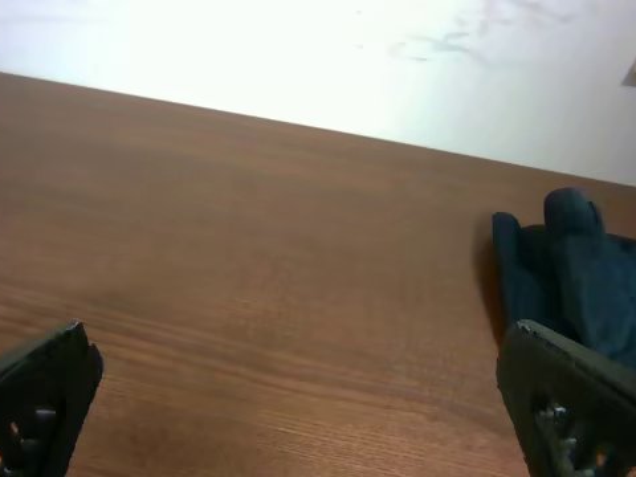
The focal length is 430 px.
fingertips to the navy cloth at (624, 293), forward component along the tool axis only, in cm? About 18.3 cm, forward only.
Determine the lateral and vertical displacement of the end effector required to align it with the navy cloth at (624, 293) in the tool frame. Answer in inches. The gripper should go 9.0 in right and 3.5 in down.
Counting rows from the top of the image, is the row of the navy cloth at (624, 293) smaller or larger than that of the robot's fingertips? The row number is smaller for the navy cloth at (624, 293).
